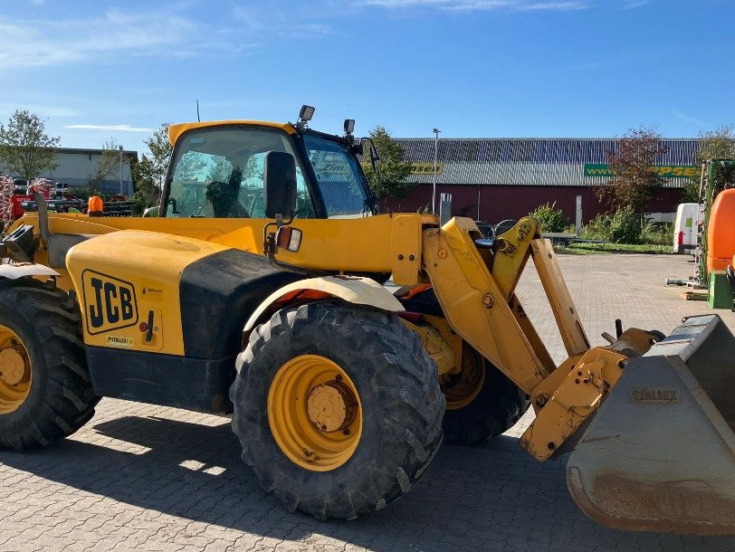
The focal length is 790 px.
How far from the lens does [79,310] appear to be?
17.9 feet

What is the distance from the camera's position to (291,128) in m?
5.36

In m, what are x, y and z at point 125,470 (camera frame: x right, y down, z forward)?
(-1.61, 1.29, 5.24)

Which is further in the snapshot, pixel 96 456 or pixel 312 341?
pixel 96 456

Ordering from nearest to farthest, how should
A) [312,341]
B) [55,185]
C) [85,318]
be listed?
[312,341]
[85,318]
[55,185]

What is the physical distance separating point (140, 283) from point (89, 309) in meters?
0.47

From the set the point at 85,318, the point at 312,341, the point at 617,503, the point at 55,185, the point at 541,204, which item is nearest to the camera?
the point at 617,503

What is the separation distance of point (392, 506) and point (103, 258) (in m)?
2.40

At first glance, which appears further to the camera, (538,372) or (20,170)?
(20,170)

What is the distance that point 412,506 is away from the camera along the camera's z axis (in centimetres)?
468

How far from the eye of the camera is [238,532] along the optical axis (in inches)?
168

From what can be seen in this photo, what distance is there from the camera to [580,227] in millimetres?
42202

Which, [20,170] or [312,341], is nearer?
[312,341]

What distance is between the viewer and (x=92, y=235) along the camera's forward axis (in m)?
5.86

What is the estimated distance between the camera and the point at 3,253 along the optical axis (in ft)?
20.0

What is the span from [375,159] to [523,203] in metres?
41.5

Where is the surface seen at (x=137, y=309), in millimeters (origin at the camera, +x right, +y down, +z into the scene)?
(-1453, 208, 4959)

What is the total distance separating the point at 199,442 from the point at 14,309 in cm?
163

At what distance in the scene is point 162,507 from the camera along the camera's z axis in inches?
181

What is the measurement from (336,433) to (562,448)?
1.26m

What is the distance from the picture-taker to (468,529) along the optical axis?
4.38 metres

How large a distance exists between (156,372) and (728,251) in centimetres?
1290

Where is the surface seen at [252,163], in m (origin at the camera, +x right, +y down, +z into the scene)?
(-0.80, -0.79, 5.47)
